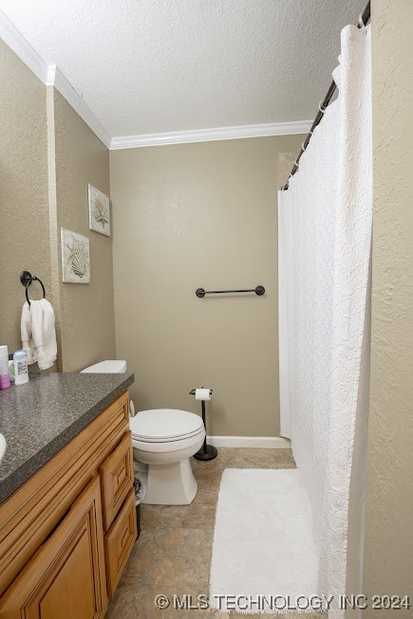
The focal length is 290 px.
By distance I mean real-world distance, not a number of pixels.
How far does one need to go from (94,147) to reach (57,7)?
821 millimetres

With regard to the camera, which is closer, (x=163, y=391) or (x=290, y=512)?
(x=290, y=512)

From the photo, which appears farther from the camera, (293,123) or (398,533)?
(293,123)

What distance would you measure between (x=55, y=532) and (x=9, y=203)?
1258 millimetres

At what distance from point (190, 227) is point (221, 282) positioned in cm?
48

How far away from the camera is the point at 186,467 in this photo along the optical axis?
170cm

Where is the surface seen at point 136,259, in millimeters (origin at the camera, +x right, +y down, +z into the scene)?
(-541, -387, 2268)

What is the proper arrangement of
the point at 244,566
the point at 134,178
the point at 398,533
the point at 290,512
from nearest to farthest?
1. the point at 398,533
2. the point at 244,566
3. the point at 290,512
4. the point at 134,178

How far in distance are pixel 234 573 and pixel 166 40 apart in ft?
7.87

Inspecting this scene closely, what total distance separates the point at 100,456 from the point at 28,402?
1.01 feet

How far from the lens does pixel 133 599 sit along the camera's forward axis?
3.79 feet

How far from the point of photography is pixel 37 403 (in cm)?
100

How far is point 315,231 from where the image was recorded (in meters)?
1.35

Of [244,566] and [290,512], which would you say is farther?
[290,512]

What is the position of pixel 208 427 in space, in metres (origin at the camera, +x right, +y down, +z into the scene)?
(0.01, 0.91, 2.27)

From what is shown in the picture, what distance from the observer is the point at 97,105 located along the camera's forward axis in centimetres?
184

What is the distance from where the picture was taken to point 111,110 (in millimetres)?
1889

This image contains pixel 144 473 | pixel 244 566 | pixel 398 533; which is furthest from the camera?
pixel 144 473

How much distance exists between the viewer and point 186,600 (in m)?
1.15

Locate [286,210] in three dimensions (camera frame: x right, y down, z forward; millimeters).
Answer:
(560, -693, 2068)

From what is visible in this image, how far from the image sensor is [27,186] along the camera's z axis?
140 centimetres

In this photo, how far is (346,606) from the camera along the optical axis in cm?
89

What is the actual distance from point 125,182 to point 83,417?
1.90 m
